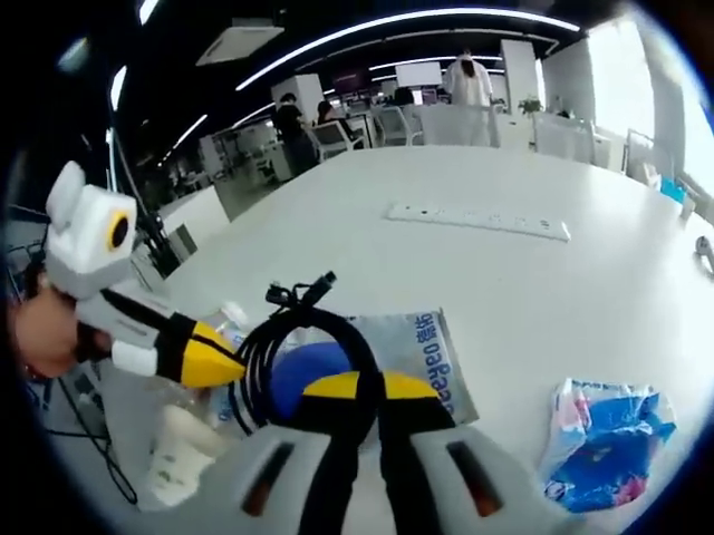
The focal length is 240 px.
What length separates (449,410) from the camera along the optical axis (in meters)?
0.13

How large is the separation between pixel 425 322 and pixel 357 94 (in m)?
3.72

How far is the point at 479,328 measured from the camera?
187mm

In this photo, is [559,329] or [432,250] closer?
[559,329]

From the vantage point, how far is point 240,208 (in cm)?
323.7

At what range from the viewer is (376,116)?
292.3 centimetres

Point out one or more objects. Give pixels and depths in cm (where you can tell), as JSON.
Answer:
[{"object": "white container", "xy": [179, 461]}, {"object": "white power strip", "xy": [479, 217], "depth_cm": 32.4}, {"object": "cable coil", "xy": [292, 323]}, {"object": "grey printed pouch", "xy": [433, 347], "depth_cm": 16.4}]

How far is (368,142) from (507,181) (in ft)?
10.74

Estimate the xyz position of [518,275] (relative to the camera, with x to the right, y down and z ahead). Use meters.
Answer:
(0.167, 0.005, 0.221)

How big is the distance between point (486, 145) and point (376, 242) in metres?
1.17

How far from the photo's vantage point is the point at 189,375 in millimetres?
103

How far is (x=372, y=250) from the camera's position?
0.31 m

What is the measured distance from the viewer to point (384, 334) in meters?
0.19

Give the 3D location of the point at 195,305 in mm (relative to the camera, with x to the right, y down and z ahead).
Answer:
(-276, 56, 301)

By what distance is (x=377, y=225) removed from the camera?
36.1 centimetres

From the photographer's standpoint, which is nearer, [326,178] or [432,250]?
[432,250]

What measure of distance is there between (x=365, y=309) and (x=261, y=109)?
595.2 cm

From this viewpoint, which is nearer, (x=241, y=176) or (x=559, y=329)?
(x=559, y=329)
